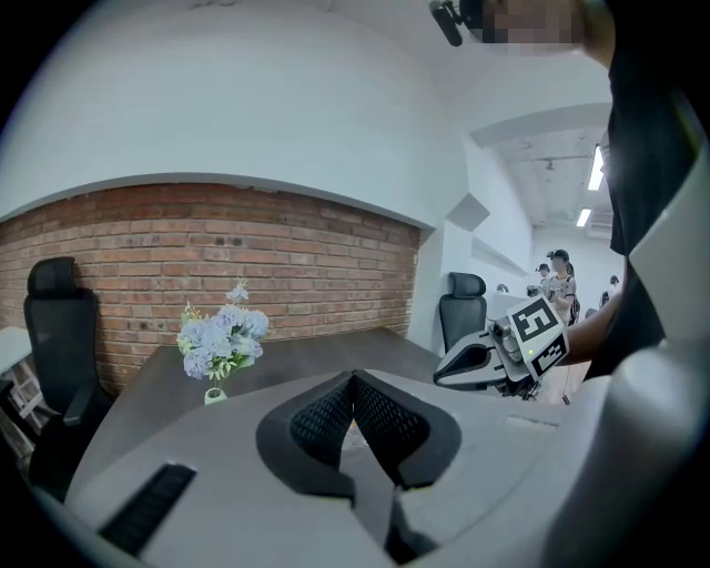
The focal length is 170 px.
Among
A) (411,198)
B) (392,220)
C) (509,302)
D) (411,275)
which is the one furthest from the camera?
(509,302)

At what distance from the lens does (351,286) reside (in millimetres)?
900

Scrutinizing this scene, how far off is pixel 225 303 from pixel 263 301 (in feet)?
0.54

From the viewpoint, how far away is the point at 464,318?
3.112 ft

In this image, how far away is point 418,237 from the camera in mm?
1116

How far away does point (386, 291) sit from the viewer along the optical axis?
1032mm

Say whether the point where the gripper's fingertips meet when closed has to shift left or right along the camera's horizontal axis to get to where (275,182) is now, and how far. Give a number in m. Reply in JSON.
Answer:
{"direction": "left", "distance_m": 0.306}

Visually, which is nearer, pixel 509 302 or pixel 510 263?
pixel 509 302

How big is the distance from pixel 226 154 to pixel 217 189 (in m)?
0.17

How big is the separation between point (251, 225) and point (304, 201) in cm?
26.1

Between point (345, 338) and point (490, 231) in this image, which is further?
point (490, 231)

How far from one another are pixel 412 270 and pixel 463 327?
51.0cm

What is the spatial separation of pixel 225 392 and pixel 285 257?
55.8 cm

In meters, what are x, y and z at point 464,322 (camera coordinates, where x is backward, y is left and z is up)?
(-0.946, -0.695, -0.242)

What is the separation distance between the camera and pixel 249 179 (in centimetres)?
48.7

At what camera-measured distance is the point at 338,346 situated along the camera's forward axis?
0.75m

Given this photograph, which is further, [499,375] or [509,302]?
[509,302]

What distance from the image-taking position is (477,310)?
993mm

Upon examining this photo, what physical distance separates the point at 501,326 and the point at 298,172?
0.74m

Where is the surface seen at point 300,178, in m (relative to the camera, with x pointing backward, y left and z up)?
(-0.558, 0.210, 0.406)

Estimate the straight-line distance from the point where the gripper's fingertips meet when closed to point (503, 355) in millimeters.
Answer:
213

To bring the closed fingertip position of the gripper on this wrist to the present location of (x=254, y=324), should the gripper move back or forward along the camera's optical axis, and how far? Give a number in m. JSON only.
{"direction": "forward", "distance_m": 0.135}

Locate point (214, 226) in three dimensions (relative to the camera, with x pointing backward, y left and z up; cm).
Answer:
(-53.9, 56.7, 23.3)

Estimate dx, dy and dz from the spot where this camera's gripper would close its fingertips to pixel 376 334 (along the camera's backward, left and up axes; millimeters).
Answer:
(-813, -113, -232)

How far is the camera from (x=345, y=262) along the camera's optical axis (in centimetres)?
86.2

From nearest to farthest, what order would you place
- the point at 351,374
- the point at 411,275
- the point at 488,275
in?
the point at 351,374 → the point at 411,275 → the point at 488,275

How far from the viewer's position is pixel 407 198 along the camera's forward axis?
834 millimetres
